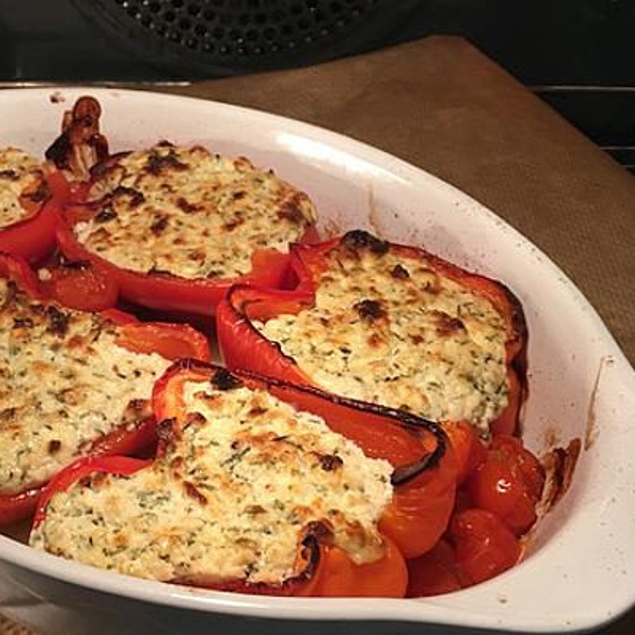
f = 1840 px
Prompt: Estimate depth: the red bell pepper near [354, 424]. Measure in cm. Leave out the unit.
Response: 43.5

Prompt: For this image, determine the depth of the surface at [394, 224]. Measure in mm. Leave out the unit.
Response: 528

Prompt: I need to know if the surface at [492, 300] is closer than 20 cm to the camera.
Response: Nope.

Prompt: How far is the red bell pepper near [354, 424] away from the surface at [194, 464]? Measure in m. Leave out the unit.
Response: 0.039

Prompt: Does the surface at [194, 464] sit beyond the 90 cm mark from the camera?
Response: Nope.

